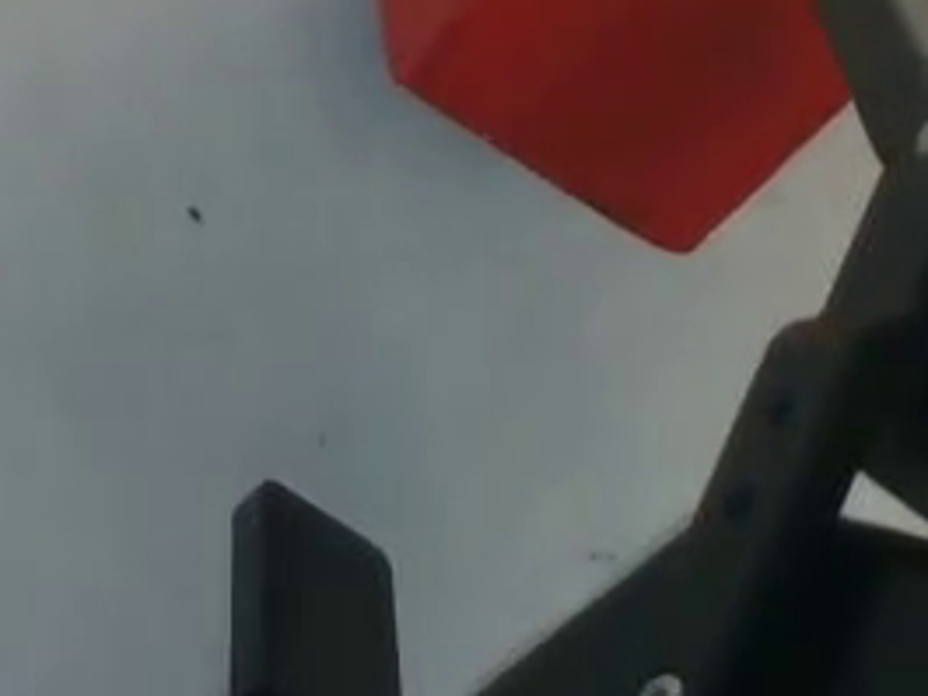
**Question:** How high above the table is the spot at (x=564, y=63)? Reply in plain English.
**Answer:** Relative to the table, the height of the spot at (x=564, y=63) is 0.050 m.

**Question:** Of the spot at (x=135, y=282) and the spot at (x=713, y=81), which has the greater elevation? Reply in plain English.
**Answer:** The one that's higher is the spot at (x=713, y=81).

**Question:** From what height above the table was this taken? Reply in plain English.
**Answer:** The camera is 0.274 m above the table.

